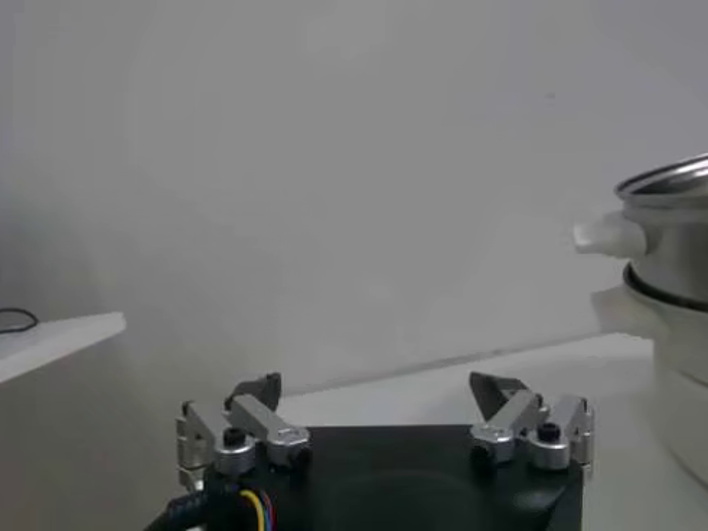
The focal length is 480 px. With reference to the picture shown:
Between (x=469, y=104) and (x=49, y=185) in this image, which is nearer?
(x=469, y=104)

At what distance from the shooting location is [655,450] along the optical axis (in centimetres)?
38.6

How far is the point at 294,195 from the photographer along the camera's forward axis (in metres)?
0.66

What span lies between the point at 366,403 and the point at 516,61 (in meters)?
0.47

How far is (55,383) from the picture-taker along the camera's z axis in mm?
766

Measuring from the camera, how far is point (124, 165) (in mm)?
678

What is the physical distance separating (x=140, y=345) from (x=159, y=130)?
1.074ft

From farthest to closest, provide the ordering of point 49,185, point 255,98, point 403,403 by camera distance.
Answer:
1. point 49,185
2. point 255,98
3. point 403,403

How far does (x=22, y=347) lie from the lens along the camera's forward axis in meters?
0.40

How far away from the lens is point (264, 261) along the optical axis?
68.2 cm

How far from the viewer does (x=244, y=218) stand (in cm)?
67.3

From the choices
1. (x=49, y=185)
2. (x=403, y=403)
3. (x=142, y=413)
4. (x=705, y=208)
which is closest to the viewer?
(x=705, y=208)

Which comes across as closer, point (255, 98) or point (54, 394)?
point (255, 98)

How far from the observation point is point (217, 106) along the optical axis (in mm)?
645

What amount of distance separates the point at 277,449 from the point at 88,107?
2.233 feet

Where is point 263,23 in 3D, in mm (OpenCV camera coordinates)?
(-118, -314, 616)

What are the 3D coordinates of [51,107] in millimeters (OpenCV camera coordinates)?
(-435, -226, 674)

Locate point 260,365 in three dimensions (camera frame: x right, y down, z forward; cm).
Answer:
(-14.3, 15.2, 71.7)

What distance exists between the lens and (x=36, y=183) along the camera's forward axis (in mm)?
699

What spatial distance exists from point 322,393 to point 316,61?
0.45 meters

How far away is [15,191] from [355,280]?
53.0 cm

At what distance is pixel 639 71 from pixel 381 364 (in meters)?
0.50

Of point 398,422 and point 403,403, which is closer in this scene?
point 398,422
